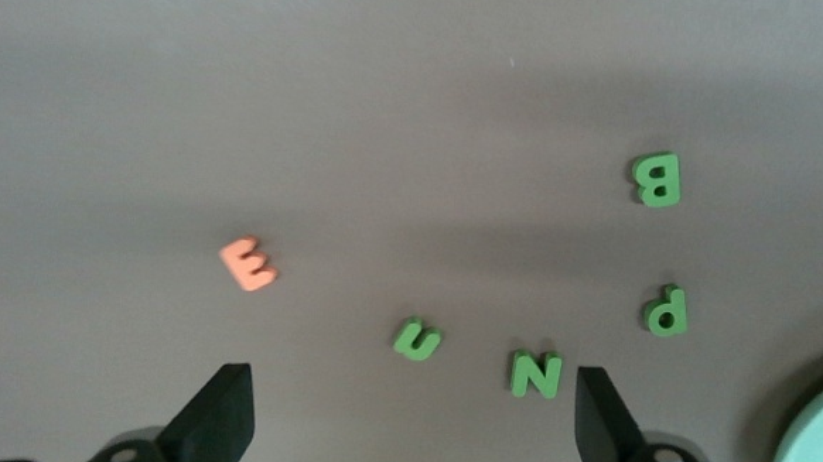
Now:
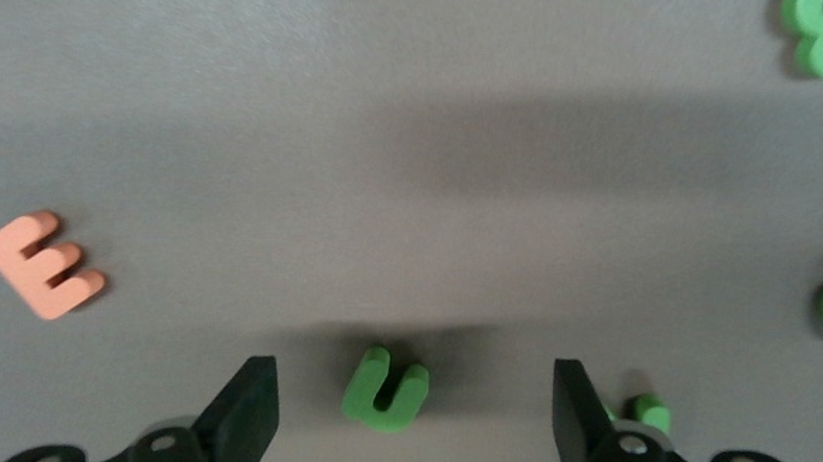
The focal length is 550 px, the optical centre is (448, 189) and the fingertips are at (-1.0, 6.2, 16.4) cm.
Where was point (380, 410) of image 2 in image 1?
[414, 348]
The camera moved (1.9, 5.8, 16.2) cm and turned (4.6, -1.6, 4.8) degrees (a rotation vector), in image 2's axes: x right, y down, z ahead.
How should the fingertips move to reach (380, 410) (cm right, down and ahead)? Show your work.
Match in image 1: (414, 348)
Lens distortion: small
Without the rotation = (414, 348) rotated by (-4.6, 1.6, -4.8) degrees = (444, 399)
Disparity in x = 444 − 380 = 64 px
Pixels from centre = 444 − 448 = -4 px
Depth = (focal length × move right − pixels from centre × move ahead) / disparity = (550 × 1.9 − (-4) × 16.2) / 64 = (1045 − (-64.8)) / 64 = 1109.8 / 64 = 17.3 cm
Right of the camera = (x − centre x) × depth / focal length = (380 − 448) × 17.3 / 550 = -2.1 cm
Down from the camera = (y − centre y) × depth / focal length = (410 − 189) × 17.3 / 550 = 7.0 cm
Offset = (right, down, depth) − fingertips = (-2.1, 7.0, 17.3) − (-1.0, 6.2, 16.4) = (-1.1, 0.8, 0.9) cm
Would the fingertips close on that exact spot? maybe
